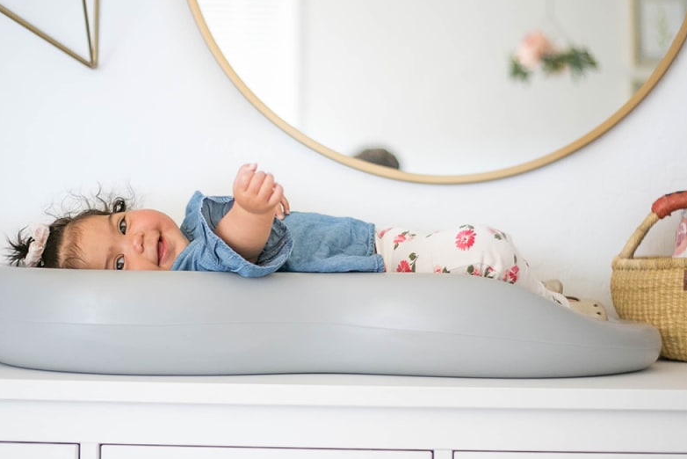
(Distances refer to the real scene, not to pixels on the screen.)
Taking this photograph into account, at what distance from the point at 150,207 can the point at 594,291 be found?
93cm

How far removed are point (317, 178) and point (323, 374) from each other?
0.58 meters

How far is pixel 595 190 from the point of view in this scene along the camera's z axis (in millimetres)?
1695

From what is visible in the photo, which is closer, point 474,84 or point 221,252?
point 221,252

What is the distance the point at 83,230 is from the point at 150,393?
498 millimetres

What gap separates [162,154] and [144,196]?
0.31 feet

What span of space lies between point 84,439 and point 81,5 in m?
0.96

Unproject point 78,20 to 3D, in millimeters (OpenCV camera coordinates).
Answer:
(-545, -429, 1652)

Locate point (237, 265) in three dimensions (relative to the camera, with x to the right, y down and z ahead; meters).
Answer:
(-0.15, 0.05, 1.16)

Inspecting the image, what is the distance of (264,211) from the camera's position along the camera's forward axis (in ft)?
3.69

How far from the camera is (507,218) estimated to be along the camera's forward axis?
1.69 meters

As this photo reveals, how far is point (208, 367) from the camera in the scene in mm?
1141

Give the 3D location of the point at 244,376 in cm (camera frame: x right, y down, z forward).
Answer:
(-14, 21, 116)

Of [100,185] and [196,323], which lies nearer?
[196,323]

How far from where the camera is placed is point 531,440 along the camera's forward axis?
3.67 ft

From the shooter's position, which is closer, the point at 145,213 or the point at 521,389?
the point at 521,389

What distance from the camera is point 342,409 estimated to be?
1.10 metres

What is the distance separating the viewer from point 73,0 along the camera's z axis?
166 cm

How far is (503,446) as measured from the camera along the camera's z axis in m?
1.12

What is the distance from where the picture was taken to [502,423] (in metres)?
1.12

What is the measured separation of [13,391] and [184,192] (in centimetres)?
67
